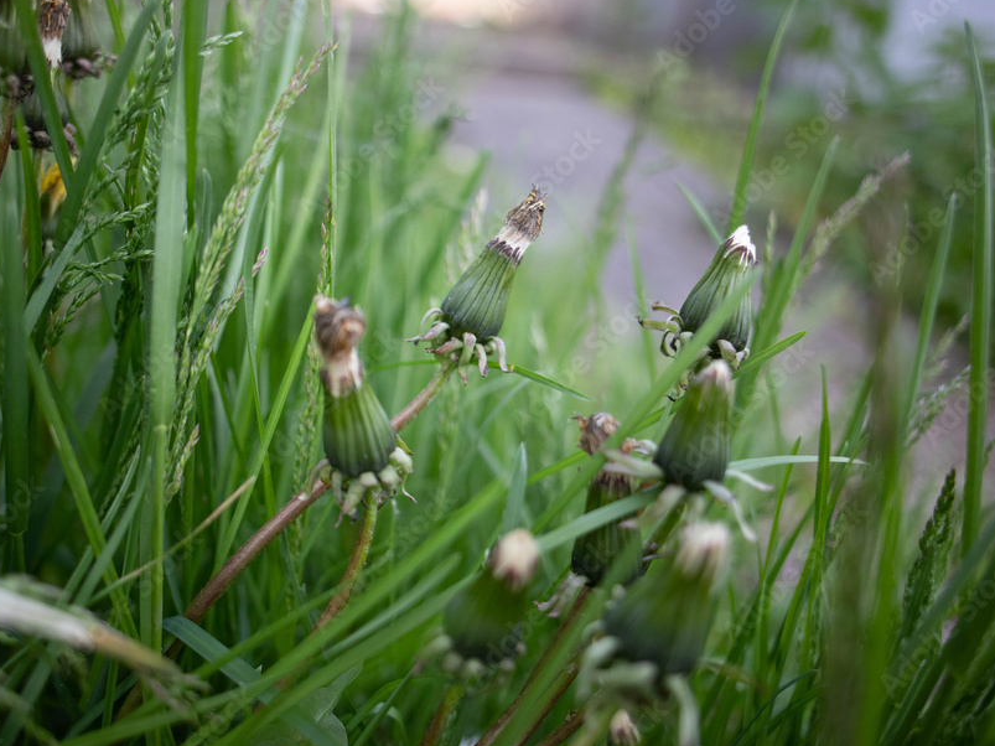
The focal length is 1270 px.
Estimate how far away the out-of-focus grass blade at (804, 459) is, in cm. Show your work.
Edge pixels: (728, 468), (863, 460)
True size ~ 2.3 cm
Apparent size = sqrt((863 - 728)**2 + (468 - 460)**2) = 135 px
Depth = focal length * true size / apparent size = 1270 * 2.3 / 135 = 21.6 cm
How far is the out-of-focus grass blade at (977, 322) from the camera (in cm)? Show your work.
Edge pixels: (974, 34), (971, 546)
True size ~ 8.8 cm
Apparent size = sqrt((974 - 971)**2 + (546 - 34)**2) = 512 px
Depth = focal length * true size / apparent size = 1270 * 8.8 / 512 = 21.8 cm
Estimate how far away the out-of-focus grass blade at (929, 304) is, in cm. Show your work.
Edge pixels: (954, 191), (908, 410)
True size ~ 3.9 cm
Apparent size = sqrt((954 - 908)**2 + (410 - 191)**2) = 224 px
Depth = focal length * true size / apparent size = 1270 * 3.9 / 224 = 22.1 cm
